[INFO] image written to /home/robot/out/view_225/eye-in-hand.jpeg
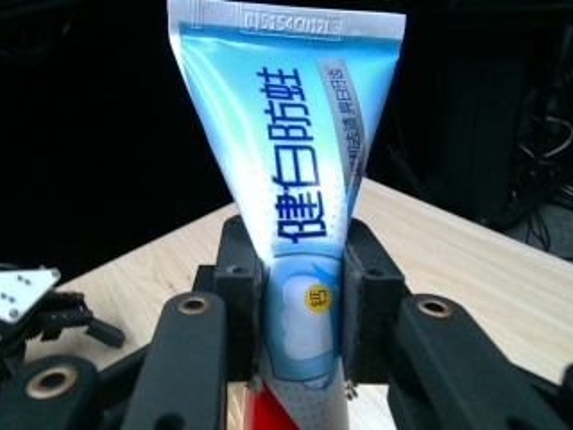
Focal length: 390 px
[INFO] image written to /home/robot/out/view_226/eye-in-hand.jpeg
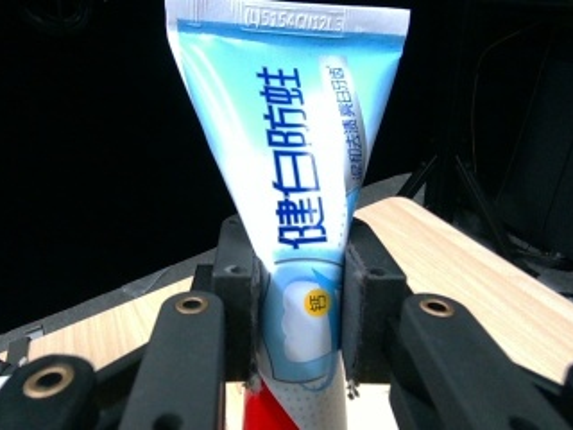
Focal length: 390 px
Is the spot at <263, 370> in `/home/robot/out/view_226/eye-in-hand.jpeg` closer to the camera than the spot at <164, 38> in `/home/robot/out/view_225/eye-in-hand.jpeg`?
yes
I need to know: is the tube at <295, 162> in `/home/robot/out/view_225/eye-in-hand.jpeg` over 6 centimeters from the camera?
yes
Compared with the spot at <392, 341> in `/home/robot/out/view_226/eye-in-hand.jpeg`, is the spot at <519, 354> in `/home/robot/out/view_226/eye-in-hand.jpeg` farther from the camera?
yes
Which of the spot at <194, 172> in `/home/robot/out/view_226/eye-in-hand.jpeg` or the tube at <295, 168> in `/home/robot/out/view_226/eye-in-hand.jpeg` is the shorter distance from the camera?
the tube at <295, 168> in `/home/robot/out/view_226/eye-in-hand.jpeg`
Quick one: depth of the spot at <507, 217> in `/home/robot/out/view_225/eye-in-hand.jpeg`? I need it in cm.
137.4 centimeters
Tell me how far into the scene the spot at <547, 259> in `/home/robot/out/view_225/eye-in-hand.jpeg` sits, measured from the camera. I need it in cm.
42.2 centimeters
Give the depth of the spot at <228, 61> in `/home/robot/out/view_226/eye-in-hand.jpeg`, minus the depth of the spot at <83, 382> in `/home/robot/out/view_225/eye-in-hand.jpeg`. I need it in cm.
3.3 centimeters
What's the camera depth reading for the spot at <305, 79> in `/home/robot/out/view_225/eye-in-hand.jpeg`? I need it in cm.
9.1 centimeters
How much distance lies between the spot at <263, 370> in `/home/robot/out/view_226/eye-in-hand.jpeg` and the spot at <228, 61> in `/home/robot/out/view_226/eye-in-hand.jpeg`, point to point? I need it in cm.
6.9 centimeters
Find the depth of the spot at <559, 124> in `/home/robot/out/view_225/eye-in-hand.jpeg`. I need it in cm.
145.5 centimeters
